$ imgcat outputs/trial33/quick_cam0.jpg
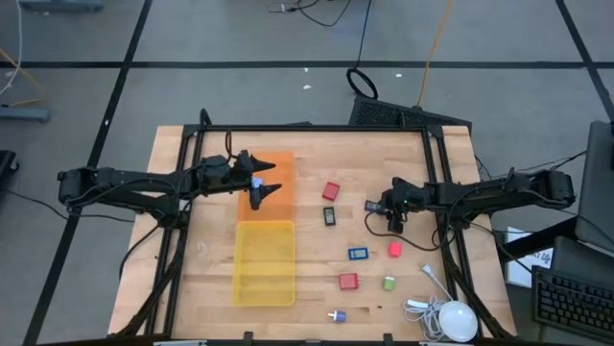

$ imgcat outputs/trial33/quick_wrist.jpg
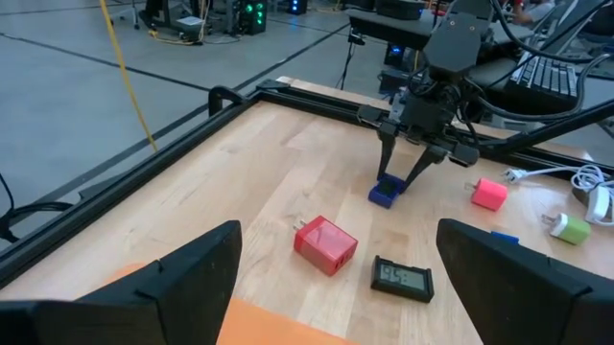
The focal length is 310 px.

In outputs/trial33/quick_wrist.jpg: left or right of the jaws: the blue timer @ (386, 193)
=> right
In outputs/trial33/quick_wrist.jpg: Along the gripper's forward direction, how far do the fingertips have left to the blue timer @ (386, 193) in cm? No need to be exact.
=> ~31 centimeters
